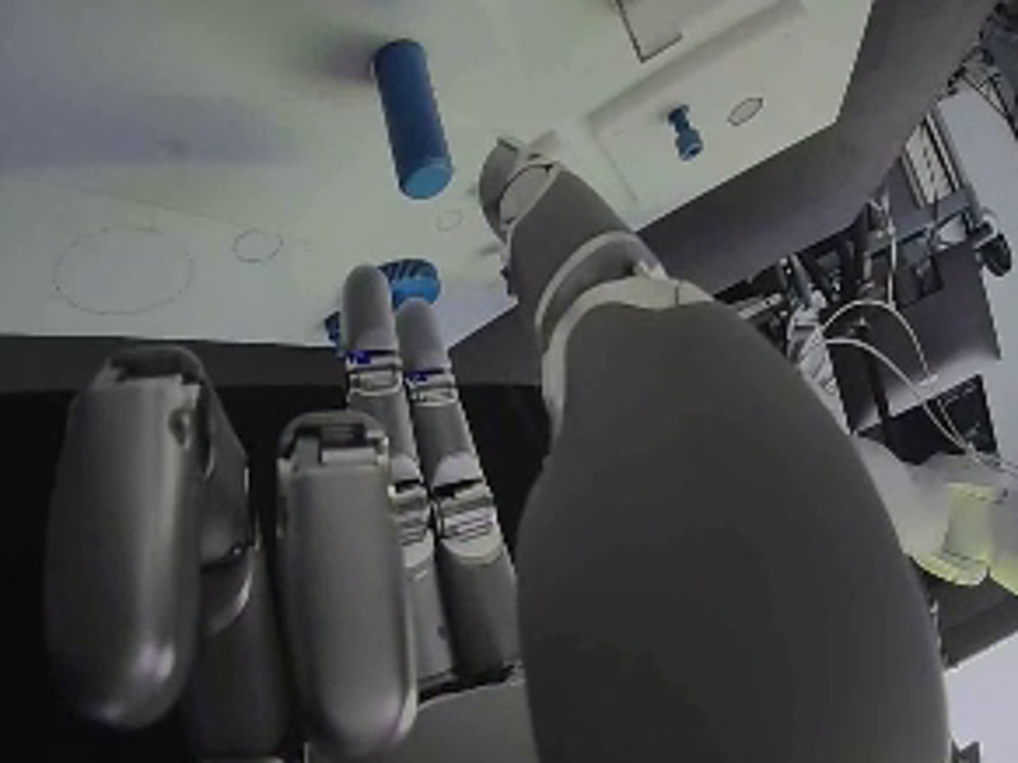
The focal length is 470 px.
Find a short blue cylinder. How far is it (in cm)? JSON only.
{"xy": [400, 71], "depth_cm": 12.0}
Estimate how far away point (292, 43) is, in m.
0.112
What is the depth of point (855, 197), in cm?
50.6
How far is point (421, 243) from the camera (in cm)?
25.4
